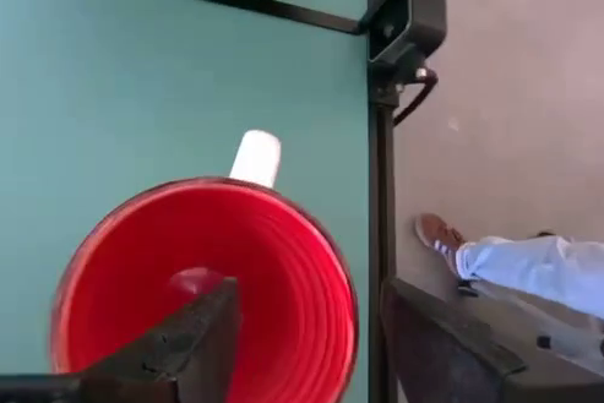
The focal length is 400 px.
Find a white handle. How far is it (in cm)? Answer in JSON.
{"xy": [255, 156], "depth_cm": 23.6}
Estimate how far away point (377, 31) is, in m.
0.263
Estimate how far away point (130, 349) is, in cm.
6.6
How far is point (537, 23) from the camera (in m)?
1.602
